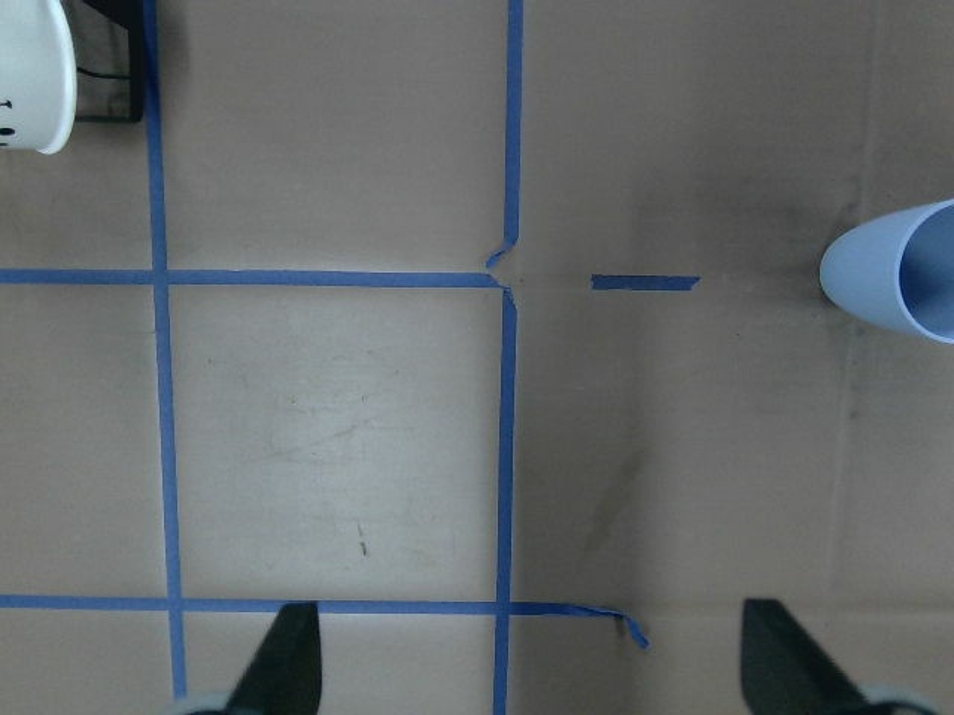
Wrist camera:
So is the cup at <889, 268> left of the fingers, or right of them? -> Right!
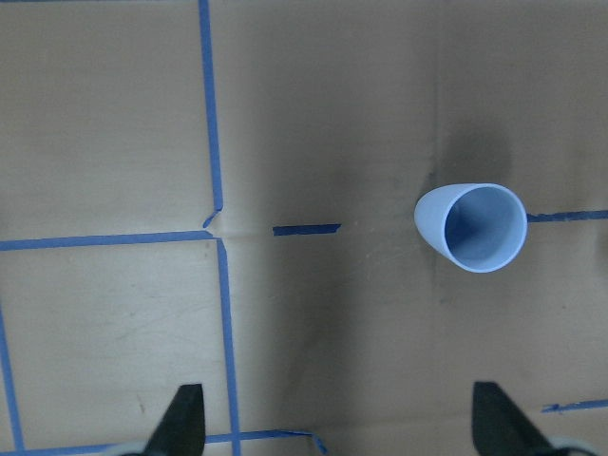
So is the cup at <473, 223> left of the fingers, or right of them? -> Right!
